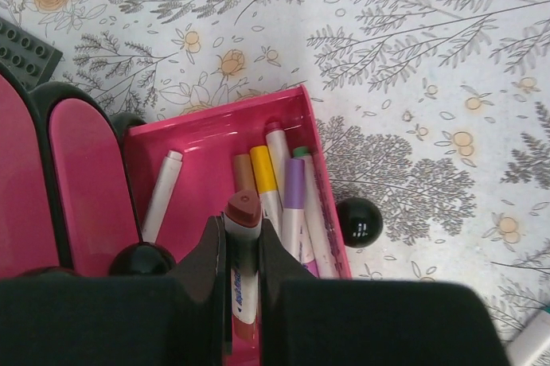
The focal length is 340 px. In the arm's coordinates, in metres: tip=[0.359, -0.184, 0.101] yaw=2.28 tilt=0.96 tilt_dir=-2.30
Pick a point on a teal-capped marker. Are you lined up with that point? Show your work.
Teal-capped marker: at (548, 325)
Going straight down, the gripper lands at: (270, 214)
Error right in the image ~ 0.049 m
Error up in the image ~ -0.003 m
Image right, in the arm's axes = (cos(yaw), sin(yaw)) = (cos(2.28), sin(2.28)) = (-0.651, 0.759)
Image up, in the arm's axes = (-sin(yaw), cos(yaw)) = (-0.759, -0.651)
Move = error right * image right + error up * image up = 0.049 * (-0.651, 0.759) + (-0.003) * (-0.759, -0.651) = (-0.030, 0.039) m
Target = tip + move = (0.359, -0.184) + (-0.030, 0.039) = (0.329, -0.145) m
Distance to move = sqrt((-0.030)**2 + 0.039**2) = 0.049 m
Lined up (within 0.02 m)? 0.049 >= 0.02, so no
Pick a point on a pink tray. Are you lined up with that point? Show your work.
Pink tray: at (212, 134)
Going straight down, the gripper lands at: (270, 214)
Error right in the image ~ -0.039 m
Error up in the image ~ 0.056 m
Image right, in the arm's axes = (cos(yaw), sin(yaw)) = (cos(2.28), sin(2.28)) = (-0.651, 0.759)
Image up, in the arm's axes = (-sin(yaw), cos(yaw)) = (-0.759, -0.651)
Move = error right * image right + error up * image up = -0.039 * (-0.651, 0.759) + 0.056 * (-0.759, -0.651) = (-0.017, -0.066) m
Target = tip + move = (0.359, -0.184) + (-0.017, -0.066) = (0.342, -0.250) m
Distance to move = sqrt((-0.017)**2 + (-0.066)**2) = 0.068 m
Lined up (within 0.02 m)? 0.068 >= 0.02, so no
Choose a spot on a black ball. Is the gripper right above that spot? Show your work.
Black ball: at (360, 218)
Going straight down, the gripper lands at: (270, 214)
Error right in the image ~ 0.055 m
Error up in the image ~ 0.000 m
Image right, in the arm's axes = (cos(yaw), sin(yaw)) = (cos(2.28), sin(2.28)) = (-0.651, 0.759)
Image up, in the arm's axes = (-sin(yaw), cos(yaw)) = (-0.759, -0.651)
Move = error right * image right + error up * image up = 0.055 * (-0.651, 0.759) + 0.000 * (-0.759, -0.651) = (-0.036, 0.042) m
Target = tip + move = (0.359, -0.184) + (-0.036, 0.042) = (0.323, -0.142) m
Distance to move = sqrt((-0.036)**2 + 0.042**2) = 0.055 m
Lined up (within 0.02 m)? 0.055 >= 0.02, so no
